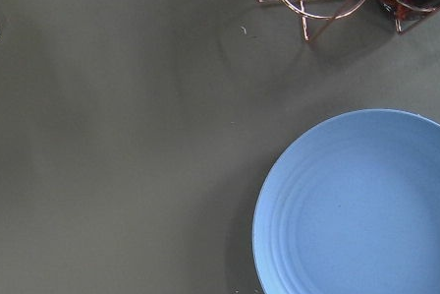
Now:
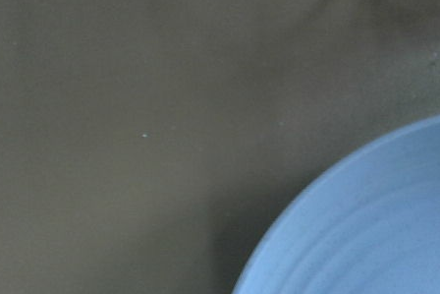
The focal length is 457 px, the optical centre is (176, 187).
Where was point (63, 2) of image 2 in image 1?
[191, 75]
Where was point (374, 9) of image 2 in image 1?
[317, 58]
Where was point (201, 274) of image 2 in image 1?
[262, 176]
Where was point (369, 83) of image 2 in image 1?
[320, 88]
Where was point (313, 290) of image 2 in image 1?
[308, 175]
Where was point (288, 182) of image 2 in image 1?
[292, 134]
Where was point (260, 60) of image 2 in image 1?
[273, 86]
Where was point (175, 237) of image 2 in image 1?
[249, 162]
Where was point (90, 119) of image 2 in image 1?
[209, 119]
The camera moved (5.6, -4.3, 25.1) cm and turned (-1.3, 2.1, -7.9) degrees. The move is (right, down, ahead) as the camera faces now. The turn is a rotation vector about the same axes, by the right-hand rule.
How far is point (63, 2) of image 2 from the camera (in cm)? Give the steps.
In image 1: (191, 75)
Lens distortion: small
With the camera's turn undone = (191, 75) rotated by (1.3, -2.1, 7.9) degrees = (190, 66)
Parallax in x = 190 - 63 = 127 px
Pixels from centre = 190 - 176 = 14 px
Depth = (focal length * move right - pixels from centre * move ahead) / parallax = (457 * 5.6 - 14 * 25.1) / 127 = (2559.2 - 351.4) / 127 = 2207.8 / 127 = 17.4 cm
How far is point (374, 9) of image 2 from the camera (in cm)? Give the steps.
In image 1: (317, 58)
Lens distortion: small
With the camera's turn undone = (317, 58) rotated by (1.3, -2.1, 7.9) degrees = (317, 68)
Parallax in y = 68 - 9 = 59 px
Pixels from centre = 68 - 187 = -119 px
Depth = (focal length * move down - pixels from centre * move ahead) / parallax = (457 * (-4.3) - (-119) * 25.1) / 59 = (-1965.1 - (-2986.9)) / 59 = 1021.8 / 59 = 17.3 cm
